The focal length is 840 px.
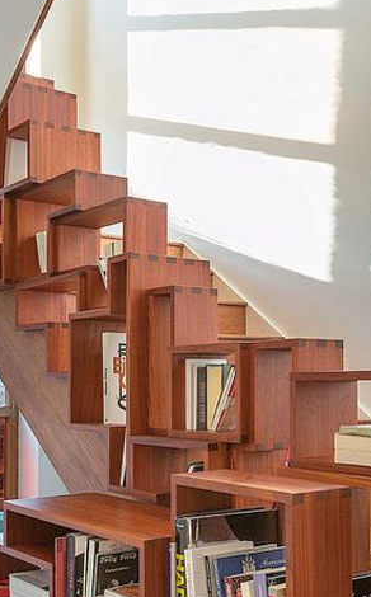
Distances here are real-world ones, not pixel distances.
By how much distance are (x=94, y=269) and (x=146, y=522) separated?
2.87 feet

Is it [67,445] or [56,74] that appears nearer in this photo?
[67,445]

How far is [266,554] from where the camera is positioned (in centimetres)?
167

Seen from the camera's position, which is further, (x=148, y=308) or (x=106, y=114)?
(x=106, y=114)

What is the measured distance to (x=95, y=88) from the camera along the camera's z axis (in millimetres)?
4295

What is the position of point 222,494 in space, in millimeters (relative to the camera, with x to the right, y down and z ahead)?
(82, 433, 1810)

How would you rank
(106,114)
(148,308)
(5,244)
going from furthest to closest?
(106,114) → (5,244) → (148,308)

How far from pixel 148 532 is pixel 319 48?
6.61 ft

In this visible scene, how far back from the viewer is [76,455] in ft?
8.67

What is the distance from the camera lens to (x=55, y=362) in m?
2.71

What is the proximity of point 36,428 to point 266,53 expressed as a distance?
1.70 metres

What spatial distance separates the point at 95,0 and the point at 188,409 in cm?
283

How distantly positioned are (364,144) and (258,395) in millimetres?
1318

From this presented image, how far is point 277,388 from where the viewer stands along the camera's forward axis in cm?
199

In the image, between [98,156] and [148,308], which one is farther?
[98,156]

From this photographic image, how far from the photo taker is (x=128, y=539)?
1798 millimetres

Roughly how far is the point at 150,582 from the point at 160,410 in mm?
634

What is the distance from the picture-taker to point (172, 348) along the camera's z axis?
87.0 inches

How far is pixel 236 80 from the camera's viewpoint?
137 inches

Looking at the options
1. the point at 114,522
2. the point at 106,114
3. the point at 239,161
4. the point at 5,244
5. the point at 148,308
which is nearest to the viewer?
the point at 114,522

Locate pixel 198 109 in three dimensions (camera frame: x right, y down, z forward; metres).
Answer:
(0.06, -0.80, 3.65)

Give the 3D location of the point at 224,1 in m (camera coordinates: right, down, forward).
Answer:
(0.16, -1.22, 3.56)

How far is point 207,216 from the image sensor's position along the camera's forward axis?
3.57m
